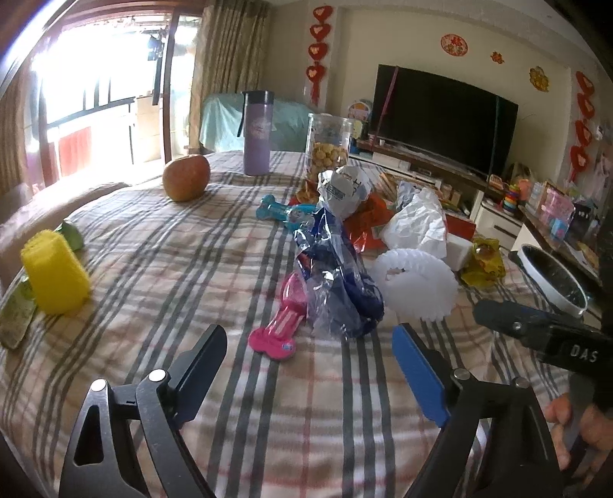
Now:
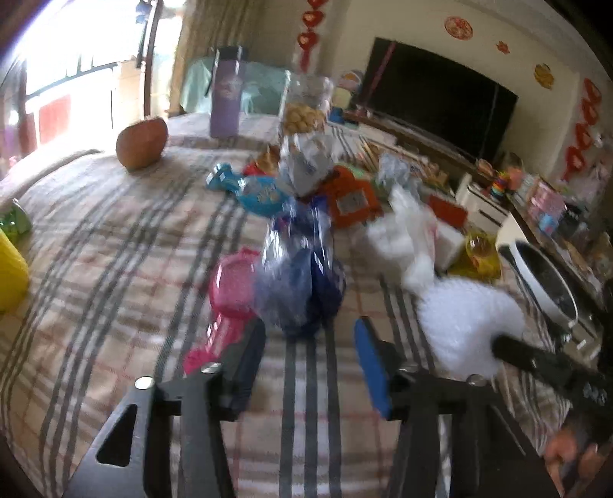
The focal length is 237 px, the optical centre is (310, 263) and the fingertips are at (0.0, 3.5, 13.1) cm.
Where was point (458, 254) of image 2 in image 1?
[467, 258]
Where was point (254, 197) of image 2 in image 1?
[300, 224]
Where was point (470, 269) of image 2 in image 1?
[479, 270]
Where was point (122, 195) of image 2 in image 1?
[179, 222]
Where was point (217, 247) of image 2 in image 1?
[277, 263]
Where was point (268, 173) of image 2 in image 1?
[309, 204]
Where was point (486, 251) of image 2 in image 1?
[491, 254]
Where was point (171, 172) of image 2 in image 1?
[220, 205]
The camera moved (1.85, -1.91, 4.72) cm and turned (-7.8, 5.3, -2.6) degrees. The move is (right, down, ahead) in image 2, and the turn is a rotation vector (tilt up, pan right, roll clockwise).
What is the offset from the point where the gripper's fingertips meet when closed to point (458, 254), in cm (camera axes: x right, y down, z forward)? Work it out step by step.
In image 1: (467, 258)
Lens distortion: too large to triangulate
Estimated depth ≈ 20.9 cm
Right of the camera ≈ 15.3 cm
Down from the camera ≈ -1.0 cm
From the fingertips = (right, down, depth) − fingertips = (15.3, -1.0, 20.9) − (0.0, 3.5, 13.1) = (15.3, -4.5, 7.8) cm
Would closing now pinch that exact spot? no
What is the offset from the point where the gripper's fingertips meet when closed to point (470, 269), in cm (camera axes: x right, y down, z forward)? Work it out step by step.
In image 1: (479, 270)
Lens distortion: too large to triangulate
Estimated depth ≈ 20.7 cm
Right of the camera ≈ 16.8 cm
Down from the camera ≈ 0.6 cm
From the fingertips = (right, down, depth) − fingertips = (16.8, 0.6, 20.7) − (0.0, 3.5, 13.1) = (16.8, -2.9, 7.6) cm
Would closing now pinch that exact spot? no
